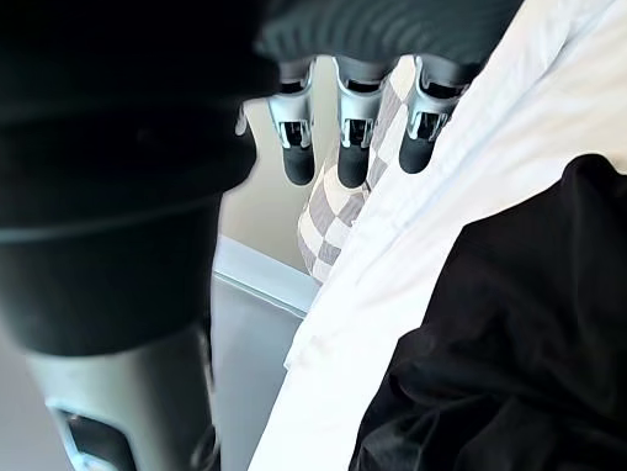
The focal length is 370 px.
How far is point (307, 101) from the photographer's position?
0.149 meters

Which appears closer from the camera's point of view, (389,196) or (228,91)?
(228,91)

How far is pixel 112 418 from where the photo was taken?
63mm

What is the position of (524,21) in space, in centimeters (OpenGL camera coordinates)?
(20.9, 21.1, -37.9)

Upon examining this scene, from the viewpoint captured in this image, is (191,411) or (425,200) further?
(425,200)

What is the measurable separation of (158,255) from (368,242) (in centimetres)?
69.3

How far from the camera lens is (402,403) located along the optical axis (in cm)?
27.3

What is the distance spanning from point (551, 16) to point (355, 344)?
0.442 metres

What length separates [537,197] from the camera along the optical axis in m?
0.274

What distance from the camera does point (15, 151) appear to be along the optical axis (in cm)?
4.5

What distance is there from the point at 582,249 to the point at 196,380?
219 millimetres

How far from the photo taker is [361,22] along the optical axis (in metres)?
0.068

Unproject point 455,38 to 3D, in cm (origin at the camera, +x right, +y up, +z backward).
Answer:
(2.8, 3.8, -7.6)

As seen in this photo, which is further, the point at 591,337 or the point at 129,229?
the point at 591,337

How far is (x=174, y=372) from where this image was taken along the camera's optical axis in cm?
6.3

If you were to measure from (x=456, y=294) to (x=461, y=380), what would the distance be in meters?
0.090

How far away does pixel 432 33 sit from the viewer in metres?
0.074

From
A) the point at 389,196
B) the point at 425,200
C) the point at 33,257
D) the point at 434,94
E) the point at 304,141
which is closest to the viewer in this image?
the point at 33,257

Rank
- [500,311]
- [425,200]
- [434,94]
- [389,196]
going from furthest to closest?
[389,196]
[425,200]
[500,311]
[434,94]

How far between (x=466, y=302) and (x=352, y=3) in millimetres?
256

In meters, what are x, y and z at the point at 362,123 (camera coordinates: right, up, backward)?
(0.021, 0.048, -0.164)

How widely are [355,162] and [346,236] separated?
883 mm

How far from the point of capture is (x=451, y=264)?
32.6 cm
